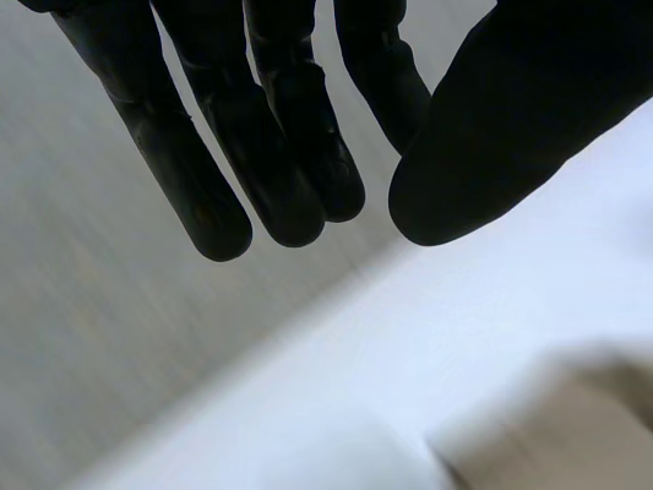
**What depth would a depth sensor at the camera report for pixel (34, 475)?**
53.8 cm

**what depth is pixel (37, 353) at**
53.1 cm

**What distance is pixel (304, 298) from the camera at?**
63.0 cm

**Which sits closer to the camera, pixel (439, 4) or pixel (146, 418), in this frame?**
pixel (146, 418)

